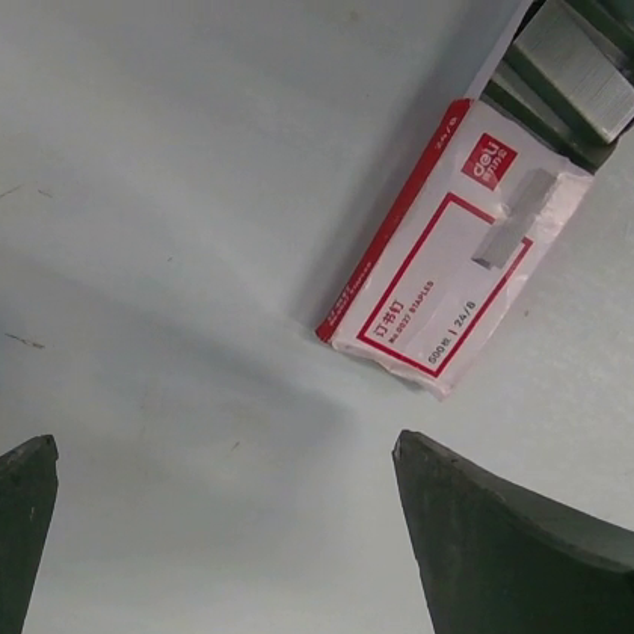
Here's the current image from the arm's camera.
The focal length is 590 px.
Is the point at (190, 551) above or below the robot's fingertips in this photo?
below

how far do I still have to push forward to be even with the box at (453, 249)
3.7 cm

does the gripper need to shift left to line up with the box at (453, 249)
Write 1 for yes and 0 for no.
0

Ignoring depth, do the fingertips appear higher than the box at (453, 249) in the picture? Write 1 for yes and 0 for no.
0

